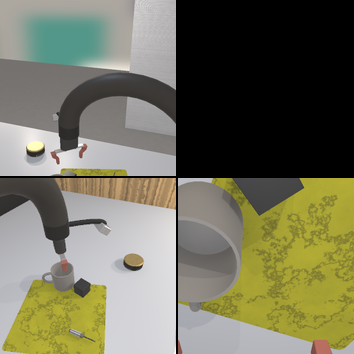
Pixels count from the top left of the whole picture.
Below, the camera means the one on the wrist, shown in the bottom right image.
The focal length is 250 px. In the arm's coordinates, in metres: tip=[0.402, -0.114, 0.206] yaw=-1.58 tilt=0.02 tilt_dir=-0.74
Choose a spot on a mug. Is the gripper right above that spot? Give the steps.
Mug: pixel (192, 246)
Where the gripper would land: (248, 222)
Offset right in the picture ~ -0.063 m
Offset up in the picture ~ -0.028 m
Picture right, in the arm's axes = (cos(yaw), sin(yaw)) = (cos(-1.58), sin(-1.58)) = (-0.009, -1.000)
Picture up, in the arm's axes = (-sin(yaw), cos(yaw)) = (1.000, -0.009)
Move = offset right * picture right + offset up * picture up = -0.063 * (-0.009, -1.000) + (-0.028) * (1.000, -0.009) = (-0.027, 0.063) m
Goal = tip + move = (0.402, -0.114) + (-0.027, 0.063) = (0.375, -0.051) m
Length of the move = sqrt((-0.027)**2 + 0.063**2) = 0.069 m
Lined up (within 0.02 m)? 0.069 >= 0.02, so no
